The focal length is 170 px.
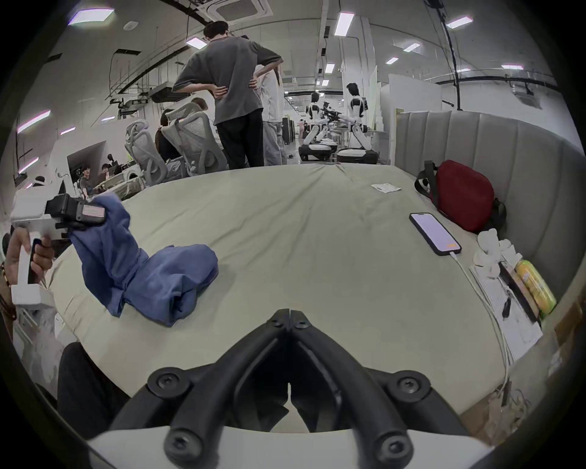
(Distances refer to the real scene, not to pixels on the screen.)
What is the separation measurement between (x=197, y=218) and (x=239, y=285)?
0.321m

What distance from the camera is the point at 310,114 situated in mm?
3036

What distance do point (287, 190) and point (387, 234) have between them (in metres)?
0.375

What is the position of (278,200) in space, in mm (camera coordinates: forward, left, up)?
(534, 44, 108)

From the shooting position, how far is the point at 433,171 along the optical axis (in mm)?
408

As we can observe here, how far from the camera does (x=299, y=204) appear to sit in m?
0.496

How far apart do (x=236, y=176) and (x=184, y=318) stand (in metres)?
0.826

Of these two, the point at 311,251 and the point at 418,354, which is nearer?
the point at 418,354

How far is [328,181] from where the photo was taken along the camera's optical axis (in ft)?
2.195

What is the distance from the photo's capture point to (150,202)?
2.336 ft

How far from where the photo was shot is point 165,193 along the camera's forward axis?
2.673 feet

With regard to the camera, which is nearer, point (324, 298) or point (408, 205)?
point (324, 298)

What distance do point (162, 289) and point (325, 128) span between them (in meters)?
4.138

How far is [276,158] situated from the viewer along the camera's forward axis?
1630 millimetres

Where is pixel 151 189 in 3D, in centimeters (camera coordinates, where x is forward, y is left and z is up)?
(103.0, 110.1, 35.3)

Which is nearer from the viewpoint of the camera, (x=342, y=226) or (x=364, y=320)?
(x=364, y=320)

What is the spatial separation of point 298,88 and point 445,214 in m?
7.449

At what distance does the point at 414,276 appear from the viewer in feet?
0.790

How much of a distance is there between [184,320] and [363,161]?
2.965m

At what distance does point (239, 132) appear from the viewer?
0.985 meters

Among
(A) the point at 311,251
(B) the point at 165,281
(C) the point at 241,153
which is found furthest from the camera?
(C) the point at 241,153

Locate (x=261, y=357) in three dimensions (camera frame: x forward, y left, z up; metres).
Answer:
(0.063, 0.014, -0.054)

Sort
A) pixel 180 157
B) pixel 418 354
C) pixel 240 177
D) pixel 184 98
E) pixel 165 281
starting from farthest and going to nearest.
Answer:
pixel 184 98 → pixel 180 157 → pixel 240 177 → pixel 165 281 → pixel 418 354
